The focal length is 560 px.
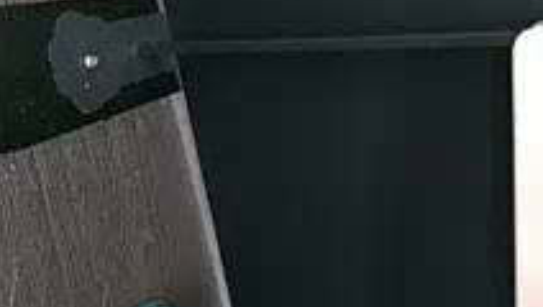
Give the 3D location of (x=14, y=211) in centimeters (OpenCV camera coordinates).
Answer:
(-14.6, 3.3, 35.5)

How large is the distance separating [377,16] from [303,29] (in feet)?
0.181

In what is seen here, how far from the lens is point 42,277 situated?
0.373 m

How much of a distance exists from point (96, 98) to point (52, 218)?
8.0 centimetres

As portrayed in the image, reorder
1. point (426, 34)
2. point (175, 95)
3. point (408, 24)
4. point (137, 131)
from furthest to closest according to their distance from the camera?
point (175, 95), point (137, 131), point (408, 24), point (426, 34)

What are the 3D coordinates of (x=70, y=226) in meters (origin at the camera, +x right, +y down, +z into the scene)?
(-0.126, 0.046, 0.389)

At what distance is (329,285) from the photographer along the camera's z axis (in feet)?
1.471

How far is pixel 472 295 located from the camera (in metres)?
0.375

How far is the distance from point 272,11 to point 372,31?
7.4 cm

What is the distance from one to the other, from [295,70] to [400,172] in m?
0.102

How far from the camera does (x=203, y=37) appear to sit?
41.9 centimetres

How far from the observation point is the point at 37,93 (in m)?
0.354

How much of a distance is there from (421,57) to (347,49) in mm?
52

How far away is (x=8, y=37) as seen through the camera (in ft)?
1.116

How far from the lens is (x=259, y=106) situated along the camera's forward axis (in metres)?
0.420

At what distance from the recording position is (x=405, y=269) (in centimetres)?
40.0

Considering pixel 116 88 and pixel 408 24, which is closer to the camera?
pixel 408 24

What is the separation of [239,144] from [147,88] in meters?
0.079

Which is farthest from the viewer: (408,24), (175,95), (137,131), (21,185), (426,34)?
(175,95)

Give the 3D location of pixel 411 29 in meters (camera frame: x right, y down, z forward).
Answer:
(0.085, -0.076, 0.328)

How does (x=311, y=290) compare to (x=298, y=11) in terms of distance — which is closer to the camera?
(x=298, y=11)

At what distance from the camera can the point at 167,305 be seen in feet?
1.524

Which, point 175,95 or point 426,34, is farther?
point 175,95
